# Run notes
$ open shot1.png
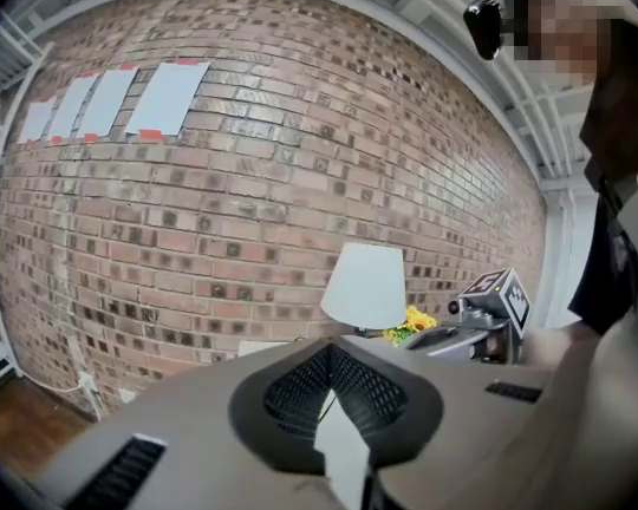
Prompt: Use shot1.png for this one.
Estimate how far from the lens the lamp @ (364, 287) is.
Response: 357mm.

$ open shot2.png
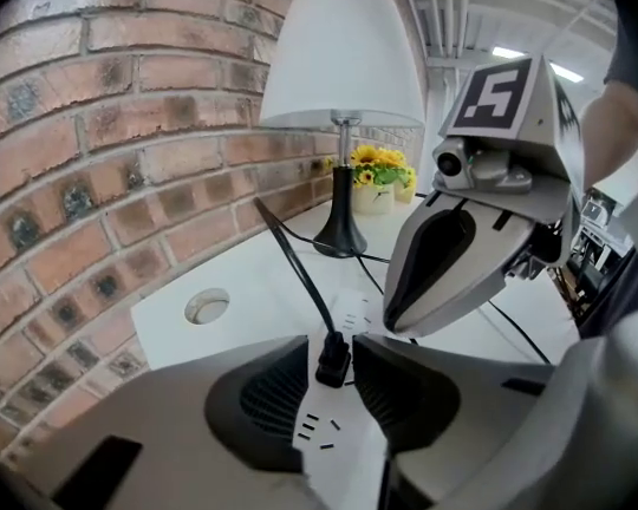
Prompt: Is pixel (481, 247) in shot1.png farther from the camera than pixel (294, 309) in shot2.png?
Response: Yes.

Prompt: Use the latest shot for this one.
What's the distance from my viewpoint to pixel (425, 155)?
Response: 2720mm.

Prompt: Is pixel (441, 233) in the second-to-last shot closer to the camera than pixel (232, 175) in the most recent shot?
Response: No.

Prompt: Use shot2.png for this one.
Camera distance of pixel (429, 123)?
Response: 2410mm.

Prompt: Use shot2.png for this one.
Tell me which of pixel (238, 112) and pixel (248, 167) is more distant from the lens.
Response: Pixel (248, 167).

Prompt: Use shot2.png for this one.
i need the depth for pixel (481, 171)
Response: 77mm.

